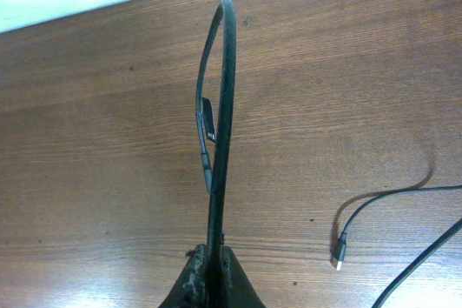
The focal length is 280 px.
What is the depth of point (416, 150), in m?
0.348
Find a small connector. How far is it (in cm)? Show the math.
Pixel: (337, 259)
Edges: (335, 268), (343, 233)
Size in pixels = √((343 − 335)² + (268 − 233)²) = 36 px
Real size ≈ 4.7 cm
Depth = focal length × real size ÷ size in pixels = 280 × 4.7 ÷ 36 = 36.6 cm
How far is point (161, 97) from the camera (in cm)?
43.9
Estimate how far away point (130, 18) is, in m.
0.457
